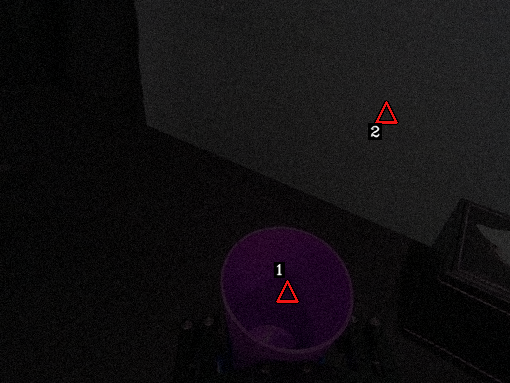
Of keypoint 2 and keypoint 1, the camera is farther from keypoint 2.
